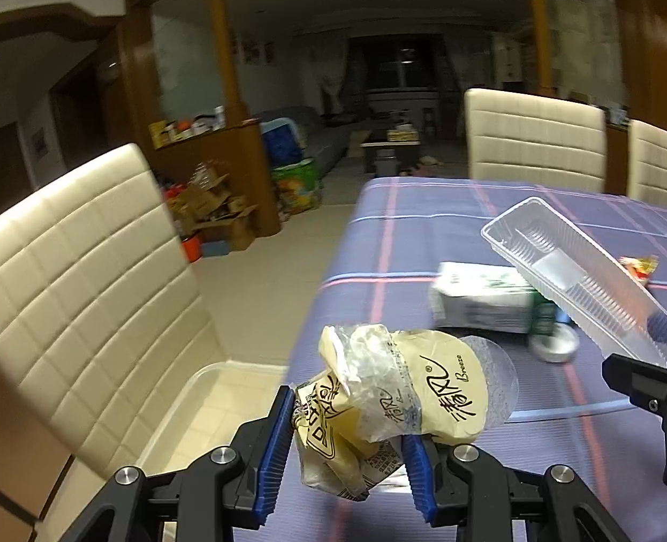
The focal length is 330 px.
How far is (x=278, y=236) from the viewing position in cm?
240.0

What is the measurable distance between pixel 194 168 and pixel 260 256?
867 mm

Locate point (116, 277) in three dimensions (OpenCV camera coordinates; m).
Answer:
(-0.330, 0.001, 0.422)

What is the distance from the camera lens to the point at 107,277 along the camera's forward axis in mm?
406

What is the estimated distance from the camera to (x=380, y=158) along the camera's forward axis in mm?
3220

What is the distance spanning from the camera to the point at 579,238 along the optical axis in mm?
163

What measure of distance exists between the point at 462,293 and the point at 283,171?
2529 millimetres

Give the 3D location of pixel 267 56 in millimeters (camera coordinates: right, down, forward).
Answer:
(-947, -3105, 3933)

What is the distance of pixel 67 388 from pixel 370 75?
6.230 meters

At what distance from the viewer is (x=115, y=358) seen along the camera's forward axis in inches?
15.92

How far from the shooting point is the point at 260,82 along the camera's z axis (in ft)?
12.625

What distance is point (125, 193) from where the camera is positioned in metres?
0.437

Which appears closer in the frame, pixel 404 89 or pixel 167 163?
pixel 167 163

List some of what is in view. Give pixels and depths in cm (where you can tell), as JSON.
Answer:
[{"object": "clear bin", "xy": [216, 401]}, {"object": "crumpled yellow tissue wrapper", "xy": [398, 401], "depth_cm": 8.2}, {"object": "cream chair", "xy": [76, 278], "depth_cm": 35.5}]

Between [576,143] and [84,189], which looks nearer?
[84,189]

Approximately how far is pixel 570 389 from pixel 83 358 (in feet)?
1.798

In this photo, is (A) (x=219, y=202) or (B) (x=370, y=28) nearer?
(A) (x=219, y=202)

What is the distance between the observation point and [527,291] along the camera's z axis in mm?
214
